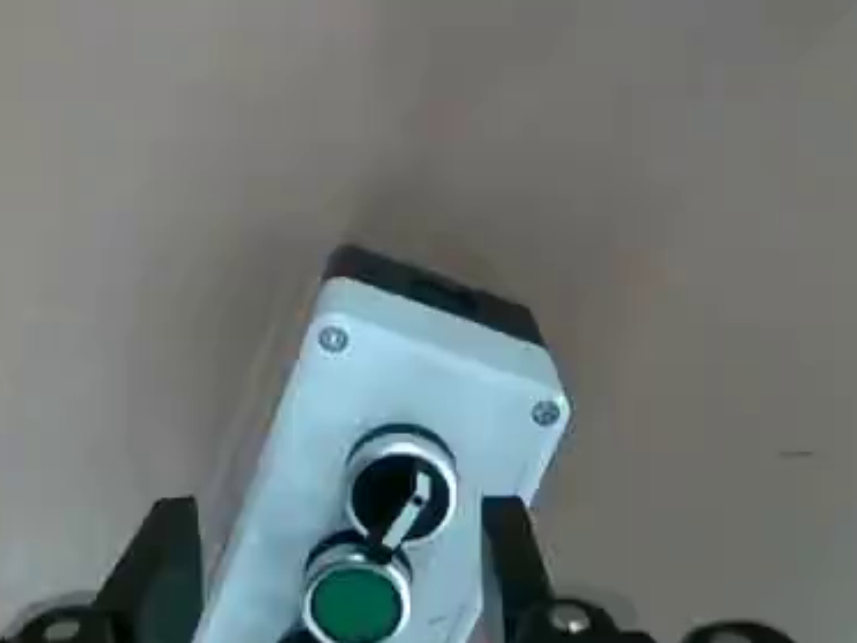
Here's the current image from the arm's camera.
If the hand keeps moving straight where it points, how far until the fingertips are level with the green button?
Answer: 51 mm.
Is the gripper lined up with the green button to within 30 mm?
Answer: No.
